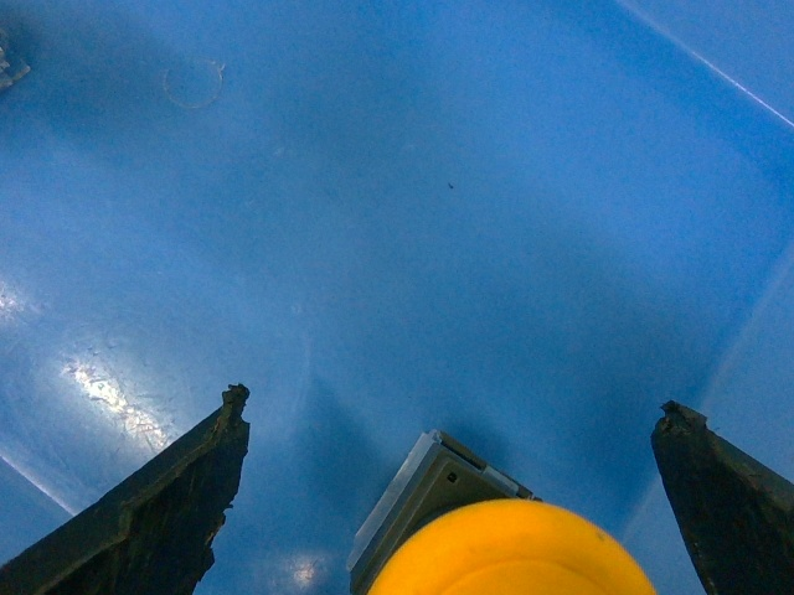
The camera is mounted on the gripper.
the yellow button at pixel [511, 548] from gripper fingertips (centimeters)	4
